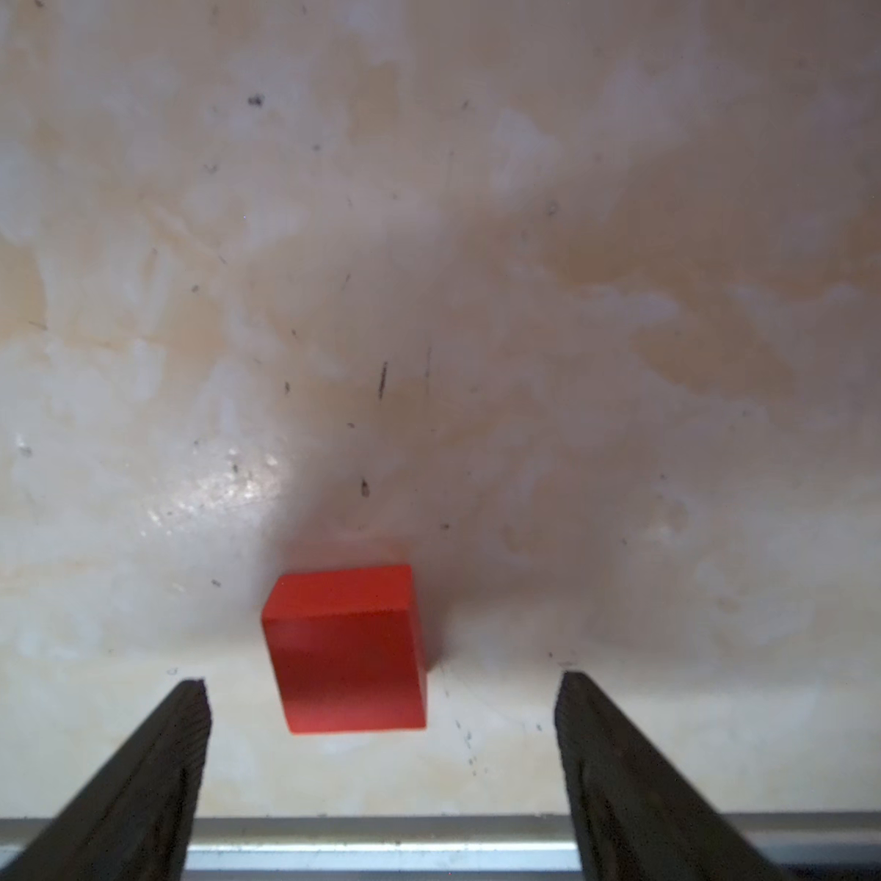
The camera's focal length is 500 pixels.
For the hand to aim right at the small red square at <337, 619>, up or down according to its camera?
=> Shift up.
fingertips to the small red square at <337, 619>, forward component along the gripper's pointing direction only? (Unit: centimeters)
=> 0.9 centimeters in the pointing direction.
How far to the left or right of where the gripper is pointing is the small red square at <337, 619>? (Unit: centimeters)
=> Best guess: 0.7 centimeters to the left.
